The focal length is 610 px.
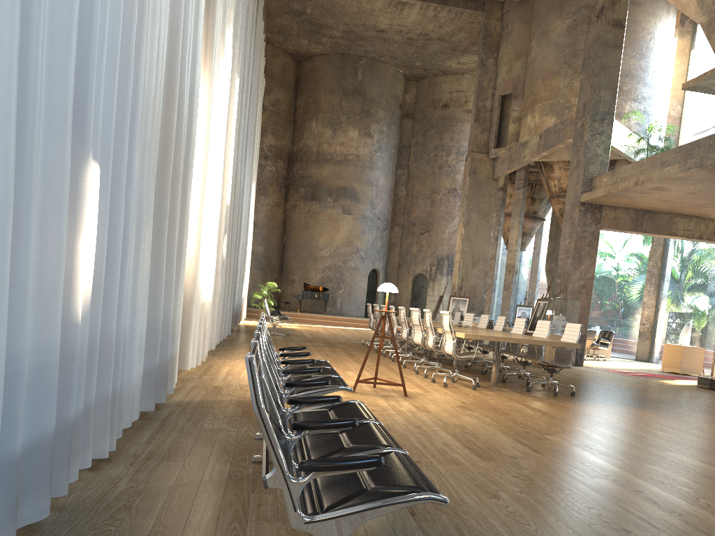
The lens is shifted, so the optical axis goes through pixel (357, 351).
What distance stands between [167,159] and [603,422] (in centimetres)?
503

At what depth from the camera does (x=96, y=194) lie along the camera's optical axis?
8.96 ft

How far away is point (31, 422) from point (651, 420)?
6.65 meters

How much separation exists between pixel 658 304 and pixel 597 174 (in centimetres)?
2190

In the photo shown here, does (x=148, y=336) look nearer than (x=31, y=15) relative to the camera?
No

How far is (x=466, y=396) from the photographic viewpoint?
7.55 meters

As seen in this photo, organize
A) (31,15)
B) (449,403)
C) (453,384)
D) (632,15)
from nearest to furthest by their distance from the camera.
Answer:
1. (31,15)
2. (449,403)
3. (453,384)
4. (632,15)

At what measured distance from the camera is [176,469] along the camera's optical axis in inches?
136

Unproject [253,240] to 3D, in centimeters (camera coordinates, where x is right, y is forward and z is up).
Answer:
(-453, 2679, 483)

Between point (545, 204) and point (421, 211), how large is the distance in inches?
264

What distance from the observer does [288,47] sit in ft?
86.0

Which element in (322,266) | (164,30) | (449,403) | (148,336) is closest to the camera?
(164,30)

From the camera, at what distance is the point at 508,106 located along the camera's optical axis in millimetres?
22100

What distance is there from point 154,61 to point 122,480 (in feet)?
8.20

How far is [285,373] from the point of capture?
14.1 feet

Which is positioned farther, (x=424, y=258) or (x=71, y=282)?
(x=424, y=258)

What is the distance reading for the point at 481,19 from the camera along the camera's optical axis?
871 inches

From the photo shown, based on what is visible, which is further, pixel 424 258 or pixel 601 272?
pixel 601 272

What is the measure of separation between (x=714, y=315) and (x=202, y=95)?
36.6 metres

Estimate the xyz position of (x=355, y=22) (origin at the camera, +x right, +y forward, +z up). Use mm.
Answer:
(-93, 23323, 12482)

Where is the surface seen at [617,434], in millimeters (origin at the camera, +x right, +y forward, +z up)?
(2511, 5923, -807)

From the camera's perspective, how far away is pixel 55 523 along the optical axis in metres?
2.55

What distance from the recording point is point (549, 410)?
23.1 ft
